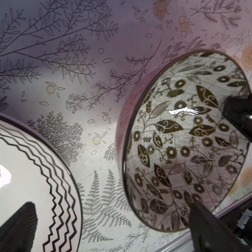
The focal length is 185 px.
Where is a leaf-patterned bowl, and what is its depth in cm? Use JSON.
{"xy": [180, 139], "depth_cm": 17.7}
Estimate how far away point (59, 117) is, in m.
0.188
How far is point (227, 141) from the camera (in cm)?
16.0
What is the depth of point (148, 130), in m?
0.167
